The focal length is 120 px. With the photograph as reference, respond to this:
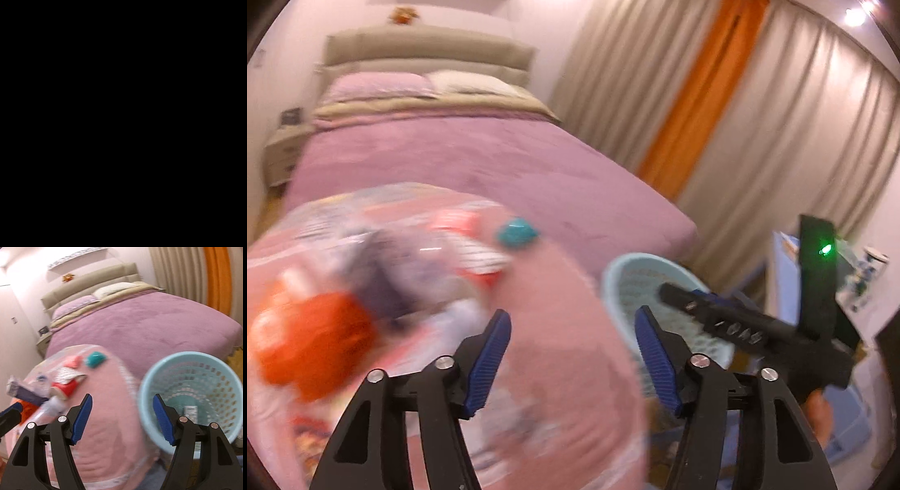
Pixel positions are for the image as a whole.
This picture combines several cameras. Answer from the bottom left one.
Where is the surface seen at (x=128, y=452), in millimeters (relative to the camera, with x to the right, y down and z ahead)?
(10, 142, 158)

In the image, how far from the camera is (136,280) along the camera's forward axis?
5.777 feet

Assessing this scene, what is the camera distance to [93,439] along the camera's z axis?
19.0 centimetres

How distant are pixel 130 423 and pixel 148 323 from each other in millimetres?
754

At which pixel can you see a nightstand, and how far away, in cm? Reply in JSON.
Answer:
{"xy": [44, 340], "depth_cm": 177.5}

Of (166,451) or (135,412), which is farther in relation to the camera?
(135,412)

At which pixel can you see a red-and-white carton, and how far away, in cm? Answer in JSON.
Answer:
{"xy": [67, 383], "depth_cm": 26.4}

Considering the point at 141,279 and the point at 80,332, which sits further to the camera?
the point at 141,279

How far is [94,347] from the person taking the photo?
385 millimetres

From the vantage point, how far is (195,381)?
323 mm

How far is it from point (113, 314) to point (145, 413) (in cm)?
111.7

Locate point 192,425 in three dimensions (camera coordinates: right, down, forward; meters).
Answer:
(0.049, 0.040, 0.062)

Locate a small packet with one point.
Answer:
(190, 412)

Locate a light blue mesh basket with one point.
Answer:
(193,355)

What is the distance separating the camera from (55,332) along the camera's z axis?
134.6 centimetres

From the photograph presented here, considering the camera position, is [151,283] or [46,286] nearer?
[46,286]

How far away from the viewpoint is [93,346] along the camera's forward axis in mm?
390

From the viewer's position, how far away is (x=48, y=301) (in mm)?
1497

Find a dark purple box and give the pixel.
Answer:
[24, 394]

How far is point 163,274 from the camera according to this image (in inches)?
63.59

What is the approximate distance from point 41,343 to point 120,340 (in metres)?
1.880

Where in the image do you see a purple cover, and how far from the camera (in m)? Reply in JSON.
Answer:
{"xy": [142, 325], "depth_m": 0.778}

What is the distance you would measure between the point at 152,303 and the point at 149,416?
1.213 meters
